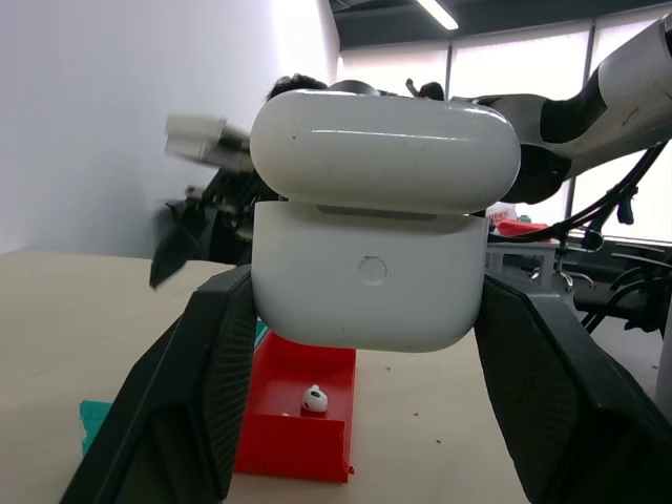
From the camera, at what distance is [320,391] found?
29.4 centimetres

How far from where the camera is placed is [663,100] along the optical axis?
261 mm

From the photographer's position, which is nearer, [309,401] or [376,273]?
[376,273]

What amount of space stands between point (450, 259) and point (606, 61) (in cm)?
28.7

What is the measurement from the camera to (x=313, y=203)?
0.08 metres

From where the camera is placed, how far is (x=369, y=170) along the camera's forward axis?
0.249ft

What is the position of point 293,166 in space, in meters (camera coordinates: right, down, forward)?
(-0.008, -0.016, 0.077)

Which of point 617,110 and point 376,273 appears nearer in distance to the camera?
point 376,273

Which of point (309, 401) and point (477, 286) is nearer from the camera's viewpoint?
point (477, 286)

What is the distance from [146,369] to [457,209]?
62 millimetres

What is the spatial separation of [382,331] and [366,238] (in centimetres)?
2.0

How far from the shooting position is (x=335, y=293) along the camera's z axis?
0.285 feet

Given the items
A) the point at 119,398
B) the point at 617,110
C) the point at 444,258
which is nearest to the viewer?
the point at 119,398

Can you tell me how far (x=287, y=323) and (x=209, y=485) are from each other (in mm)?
33

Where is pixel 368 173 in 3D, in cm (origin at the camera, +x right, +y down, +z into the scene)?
(0.6, -1.5, 7.6)

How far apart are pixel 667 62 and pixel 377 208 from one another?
277mm

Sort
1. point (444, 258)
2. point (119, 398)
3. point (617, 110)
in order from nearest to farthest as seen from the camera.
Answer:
point (119, 398) < point (444, 258) < point (617, 110)

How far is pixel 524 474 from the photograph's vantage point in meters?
0.07

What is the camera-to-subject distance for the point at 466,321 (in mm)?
87

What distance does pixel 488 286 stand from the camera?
89 mm

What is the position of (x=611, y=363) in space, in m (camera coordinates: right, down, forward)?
(0.042, 0.017, 0.062)

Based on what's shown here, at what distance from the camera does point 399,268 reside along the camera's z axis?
0.09m
